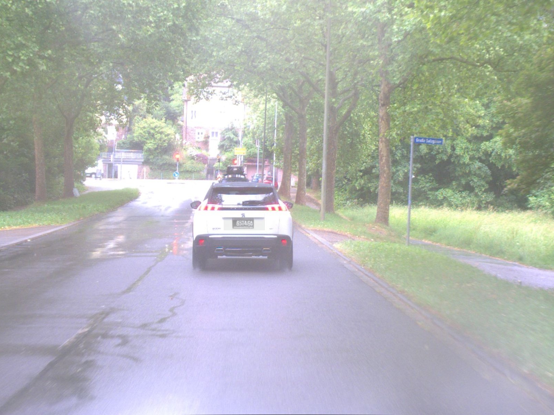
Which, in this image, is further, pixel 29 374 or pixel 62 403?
pixel 29 374

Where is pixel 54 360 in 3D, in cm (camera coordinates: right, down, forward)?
(-187, 129, 1001)

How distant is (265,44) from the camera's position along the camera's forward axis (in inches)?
2174

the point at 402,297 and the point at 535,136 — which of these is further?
the point at 535,136

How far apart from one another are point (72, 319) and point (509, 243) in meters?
34.3

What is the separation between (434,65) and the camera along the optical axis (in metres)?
36.4

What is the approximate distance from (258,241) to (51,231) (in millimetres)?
14417

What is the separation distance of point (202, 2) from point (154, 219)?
24162mm

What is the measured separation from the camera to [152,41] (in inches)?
1700

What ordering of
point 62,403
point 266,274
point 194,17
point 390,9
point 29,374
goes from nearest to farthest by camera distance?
1. point 62,403
2. point 29,374
3. point 266,274
4. point 390,9
5. point 194,17

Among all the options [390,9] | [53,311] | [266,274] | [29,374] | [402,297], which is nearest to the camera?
[29,374]

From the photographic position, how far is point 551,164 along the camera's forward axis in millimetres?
28029

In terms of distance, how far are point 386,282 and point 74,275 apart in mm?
4799

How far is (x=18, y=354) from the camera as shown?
33.4 ft

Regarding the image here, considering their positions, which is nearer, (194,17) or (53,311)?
(53,311)

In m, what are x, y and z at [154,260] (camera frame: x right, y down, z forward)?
(-2.32, 0.99, 22.49)

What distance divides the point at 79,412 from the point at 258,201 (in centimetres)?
1204

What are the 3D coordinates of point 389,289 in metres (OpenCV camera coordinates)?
(1.62, 1.18, 17.08)

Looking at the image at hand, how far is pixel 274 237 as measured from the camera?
1970 cm

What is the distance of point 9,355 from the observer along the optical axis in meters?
10.1

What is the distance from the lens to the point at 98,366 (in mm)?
9620

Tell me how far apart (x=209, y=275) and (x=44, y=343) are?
29.4 ft

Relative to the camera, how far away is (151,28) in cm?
4022
